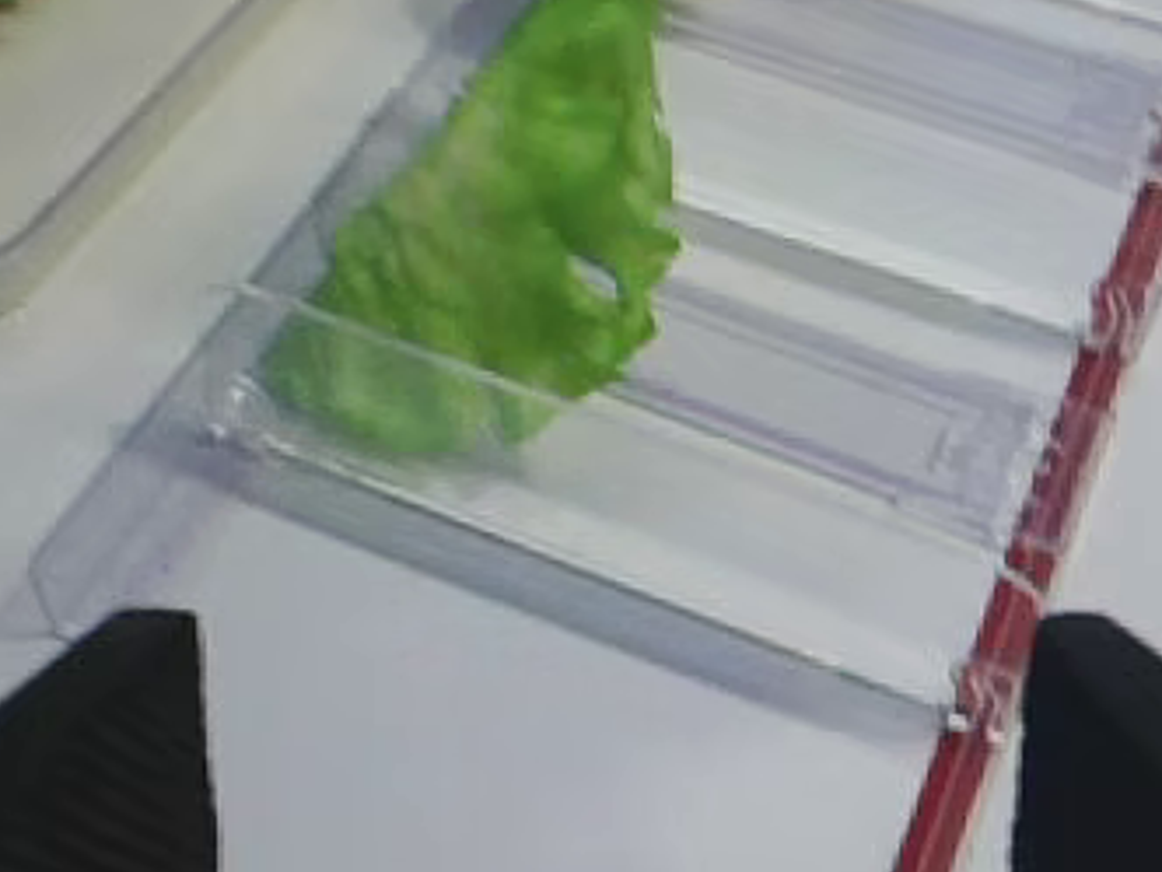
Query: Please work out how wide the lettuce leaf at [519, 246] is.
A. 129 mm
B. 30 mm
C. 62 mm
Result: C
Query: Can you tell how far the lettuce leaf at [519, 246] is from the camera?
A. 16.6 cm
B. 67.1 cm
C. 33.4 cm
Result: C
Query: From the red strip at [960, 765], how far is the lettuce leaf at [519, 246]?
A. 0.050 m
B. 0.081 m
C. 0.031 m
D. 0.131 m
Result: D
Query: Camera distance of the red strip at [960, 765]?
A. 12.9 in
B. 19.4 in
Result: A
